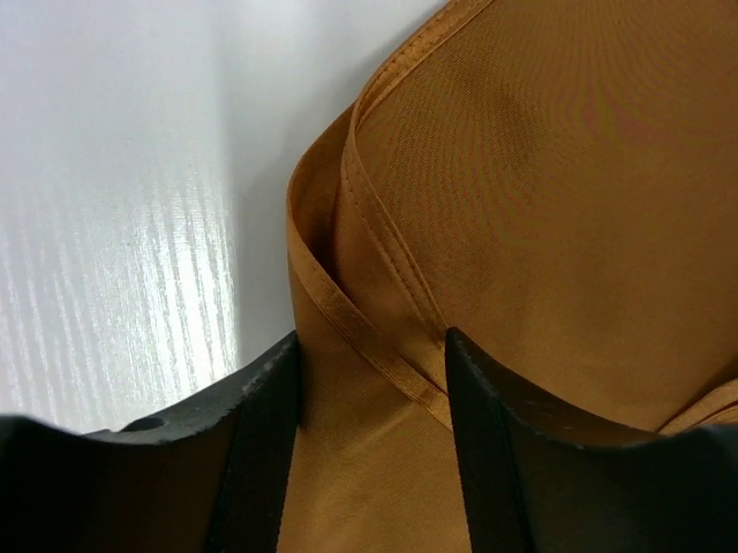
The spot at pixel (31, 158) is at a depth of 125 millimetres.
The spot at pixel (458, 400) sits 124 millimetres from the camera.
The distance between the lens and the spot at pixel (587, 189) is 155 millimetres.
The camera sees the spot at pixel (1, 365) at a depth of 136 millimetres.
The range from the camera to the spot at pixel (429, 59) is 136 millimetres.
Of the spot at pixel (164, 432) and the spot at pixel (230, 206), the one farther from the camera is the spot at pixel (230, 206).
